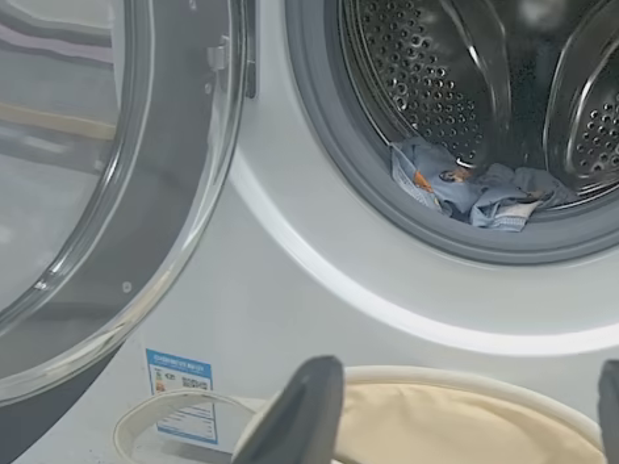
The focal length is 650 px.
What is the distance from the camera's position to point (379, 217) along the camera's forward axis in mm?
536

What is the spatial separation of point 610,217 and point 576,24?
330 millimetres

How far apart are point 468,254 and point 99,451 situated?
47.4 cm

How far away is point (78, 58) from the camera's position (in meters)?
0.386

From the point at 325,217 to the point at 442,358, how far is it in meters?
0.156

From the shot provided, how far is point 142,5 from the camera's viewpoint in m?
0.400

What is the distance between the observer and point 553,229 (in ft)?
1.589

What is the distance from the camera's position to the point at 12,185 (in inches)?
15.08

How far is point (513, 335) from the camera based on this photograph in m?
0.532

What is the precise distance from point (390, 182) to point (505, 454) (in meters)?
0.255

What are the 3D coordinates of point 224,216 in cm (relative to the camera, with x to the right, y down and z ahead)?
(-6.5, -1.1, 56.4)

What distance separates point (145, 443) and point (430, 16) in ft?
1.877

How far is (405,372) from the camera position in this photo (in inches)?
21.53

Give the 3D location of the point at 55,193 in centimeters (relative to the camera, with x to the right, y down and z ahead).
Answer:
(-13.3, -1.9, 40.1)

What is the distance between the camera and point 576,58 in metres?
0.700

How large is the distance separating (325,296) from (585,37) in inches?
16.42

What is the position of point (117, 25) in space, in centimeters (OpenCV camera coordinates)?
(-9.7, -10.8, 39.3)

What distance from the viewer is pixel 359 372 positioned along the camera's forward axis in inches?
20.94
